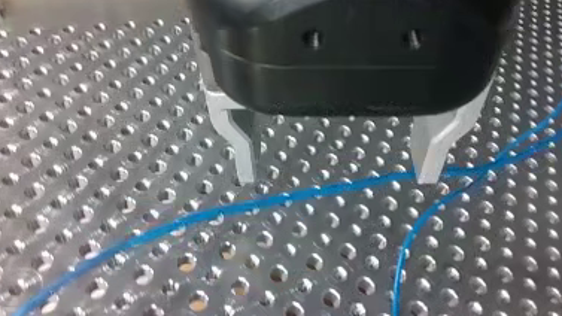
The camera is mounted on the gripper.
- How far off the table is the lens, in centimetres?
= 21
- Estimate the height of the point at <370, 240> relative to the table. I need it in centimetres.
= 0
